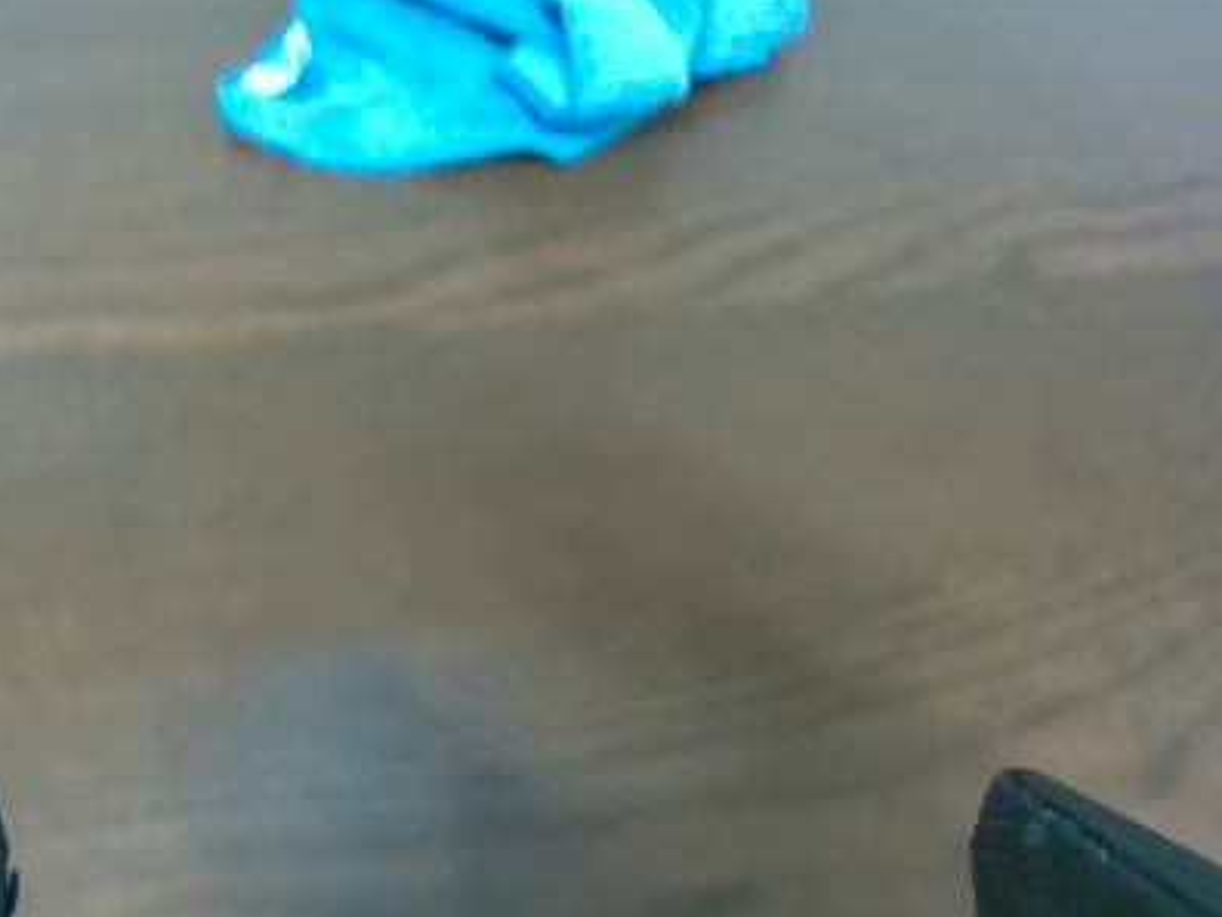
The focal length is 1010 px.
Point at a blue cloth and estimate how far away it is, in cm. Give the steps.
Position in the image: (473, 47)
Endpoints: (260, 54), (773, 54)
Apparent size = 773 - 260 = 513 px
Actual size ≈ 21.1 cm
Depth = focal length * actual size / apparent size = 1010 * 21.1 / 513 = 41.5 cm
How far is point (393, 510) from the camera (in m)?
0.269
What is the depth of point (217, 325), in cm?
31.1
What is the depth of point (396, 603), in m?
0.251
